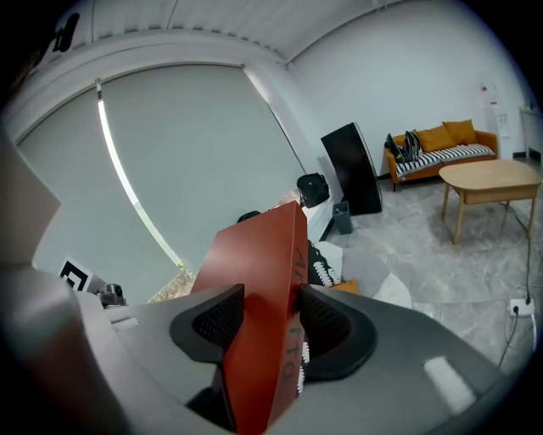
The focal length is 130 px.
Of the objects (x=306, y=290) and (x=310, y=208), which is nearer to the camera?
(x=306, y=290)

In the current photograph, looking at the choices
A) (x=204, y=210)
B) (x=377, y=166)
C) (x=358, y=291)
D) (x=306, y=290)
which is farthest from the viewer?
(x=377, y=166)

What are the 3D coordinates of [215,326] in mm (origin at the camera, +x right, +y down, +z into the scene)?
(-36, 68, 65)

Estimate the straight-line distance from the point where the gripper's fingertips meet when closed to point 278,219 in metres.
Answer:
0.069

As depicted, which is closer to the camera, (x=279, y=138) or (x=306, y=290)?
(x=306, y=290)

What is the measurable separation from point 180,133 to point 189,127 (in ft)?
0.322

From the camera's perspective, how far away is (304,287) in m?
0.098

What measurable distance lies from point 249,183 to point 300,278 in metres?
1.099

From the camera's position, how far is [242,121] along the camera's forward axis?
110.1cm

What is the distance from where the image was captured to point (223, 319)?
74 millimetres

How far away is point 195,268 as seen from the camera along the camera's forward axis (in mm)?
779

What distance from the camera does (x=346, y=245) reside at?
120.4 centimetres

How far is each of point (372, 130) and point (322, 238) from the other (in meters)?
1.919

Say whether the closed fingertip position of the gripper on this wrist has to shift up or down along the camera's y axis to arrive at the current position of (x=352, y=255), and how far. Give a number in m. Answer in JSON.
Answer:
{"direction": "down", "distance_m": 0.135}

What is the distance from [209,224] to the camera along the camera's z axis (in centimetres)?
87.4

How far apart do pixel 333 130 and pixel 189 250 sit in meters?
2.625

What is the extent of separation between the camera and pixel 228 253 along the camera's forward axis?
6.07 inches

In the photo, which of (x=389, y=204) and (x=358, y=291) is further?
(x=389, y=204)

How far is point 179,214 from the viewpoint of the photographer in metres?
0.744

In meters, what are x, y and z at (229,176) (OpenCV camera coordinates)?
(-0.347, -0.368, 0.996)

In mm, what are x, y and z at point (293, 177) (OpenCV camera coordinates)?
(263, -529, 1524)

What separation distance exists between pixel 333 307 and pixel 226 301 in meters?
0.071

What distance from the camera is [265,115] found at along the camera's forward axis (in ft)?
4.345

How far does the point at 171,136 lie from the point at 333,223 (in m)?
1.932

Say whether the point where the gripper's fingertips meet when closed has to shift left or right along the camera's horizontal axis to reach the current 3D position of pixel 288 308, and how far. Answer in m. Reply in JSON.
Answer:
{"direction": "right", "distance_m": 0.021}

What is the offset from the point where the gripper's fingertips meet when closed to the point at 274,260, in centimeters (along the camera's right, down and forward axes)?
(1.0, -1.5, 1.4)

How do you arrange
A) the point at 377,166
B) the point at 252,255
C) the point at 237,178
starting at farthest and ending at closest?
1. the point at 377,166
2. the point at 237,178
3. the point at 252,255
